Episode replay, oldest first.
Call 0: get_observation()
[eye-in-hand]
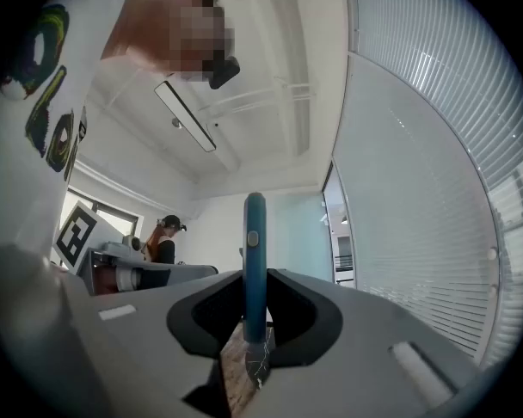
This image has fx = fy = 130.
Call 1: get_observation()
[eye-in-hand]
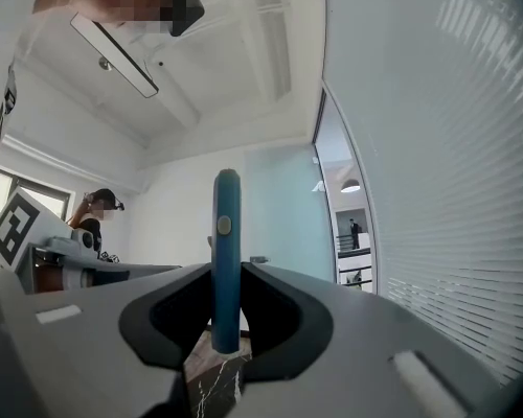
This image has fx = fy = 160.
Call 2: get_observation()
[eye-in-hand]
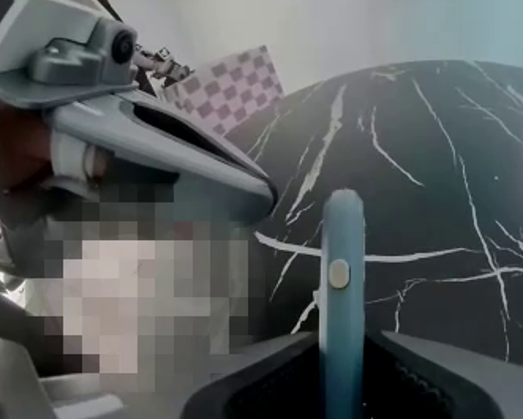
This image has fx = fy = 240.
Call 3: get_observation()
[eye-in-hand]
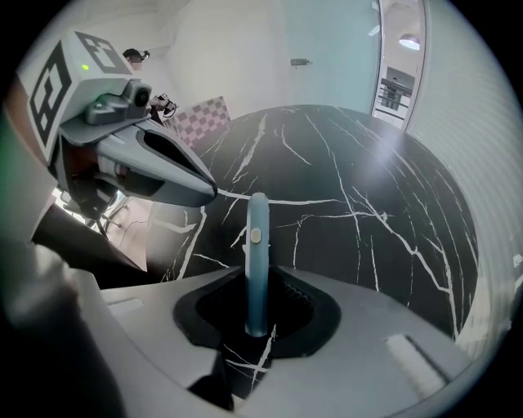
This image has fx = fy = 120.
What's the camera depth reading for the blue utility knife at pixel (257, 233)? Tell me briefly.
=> Looks like 0.09 meters.
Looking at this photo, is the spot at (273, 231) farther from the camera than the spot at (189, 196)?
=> Yep
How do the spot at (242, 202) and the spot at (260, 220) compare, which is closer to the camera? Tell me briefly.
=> That's the spot at (260, 220).
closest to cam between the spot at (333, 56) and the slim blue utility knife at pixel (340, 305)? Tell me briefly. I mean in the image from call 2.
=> The slim blue utility knife at pixel (340, 305) is nearer the lens.
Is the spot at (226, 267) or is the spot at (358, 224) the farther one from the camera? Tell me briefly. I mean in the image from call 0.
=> It's the spot at (226, 267).
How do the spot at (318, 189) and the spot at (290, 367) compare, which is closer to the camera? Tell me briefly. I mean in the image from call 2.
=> The spot at (290, 367).
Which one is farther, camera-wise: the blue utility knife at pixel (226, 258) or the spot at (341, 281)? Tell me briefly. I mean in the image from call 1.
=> The spot at (341, 281), it's more distant.
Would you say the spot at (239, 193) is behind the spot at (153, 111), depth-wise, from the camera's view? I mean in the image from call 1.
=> Nope
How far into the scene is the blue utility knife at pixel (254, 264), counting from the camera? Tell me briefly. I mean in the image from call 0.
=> Around 0.09 meters.
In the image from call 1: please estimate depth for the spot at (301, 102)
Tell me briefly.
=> Looks like 1.91 meters.
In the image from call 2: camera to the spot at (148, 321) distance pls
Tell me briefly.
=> About 0.21 meters from the camera.
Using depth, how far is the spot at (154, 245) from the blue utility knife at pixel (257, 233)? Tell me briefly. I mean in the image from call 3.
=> About 0.17 meters apart.
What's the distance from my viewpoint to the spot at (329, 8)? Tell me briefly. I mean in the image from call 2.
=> Estimated at 1.34 meters.
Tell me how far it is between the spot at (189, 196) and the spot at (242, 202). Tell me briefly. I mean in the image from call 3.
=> Estimated: 0.08 meters.
